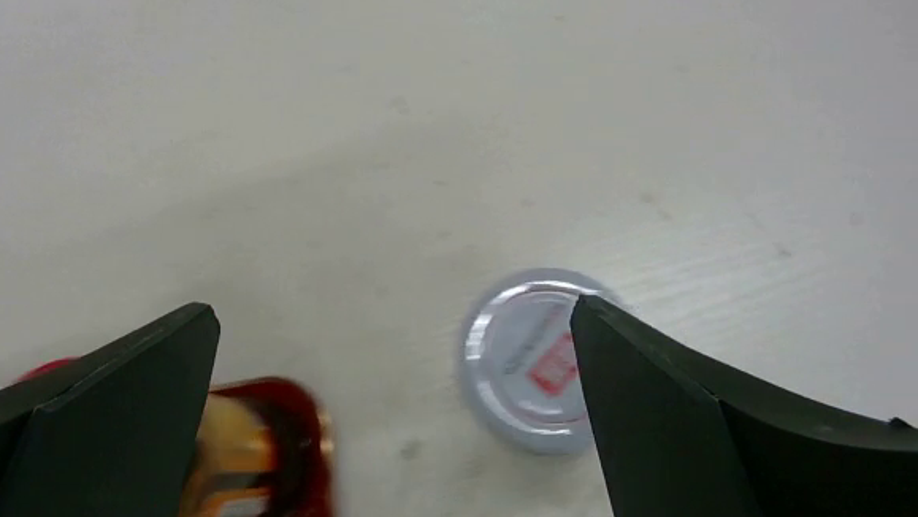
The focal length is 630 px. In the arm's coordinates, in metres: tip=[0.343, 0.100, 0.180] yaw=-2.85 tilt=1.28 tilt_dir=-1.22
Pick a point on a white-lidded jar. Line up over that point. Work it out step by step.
White-lidded jar: at (535, 359)
Going straight down, the gripper lands at: (474, 405)
Error right in the picture ~ 0.032 m
Error up in the picture ~ 0.002 m
Picture right, in the arm's axes = (cos(yaw), sin(yaw)) = (cos(-2.85), sin(-2.85)) = (-0.958, -0.287)
Picture up, in the arm's axes = (-sin(yaw), cos(yaw)) = (0.287, -0.958)
Move = error right * picture right + error up * picture up = 0.032 * (-0.958, -0.287) + 0.002 * (0.287, -0.958) = (-0.030, -0.011) m
Goal = tip + move = (0.343, 0.100) + (-0.030, -0.011) = (0.313, 0.089) m
Distance to move = sqrt((-0.030)**2 + (-0.011)**2) = 0.032 m
Lined up before the move (within 0.02 m)? 0.032 >= 0.02, so no
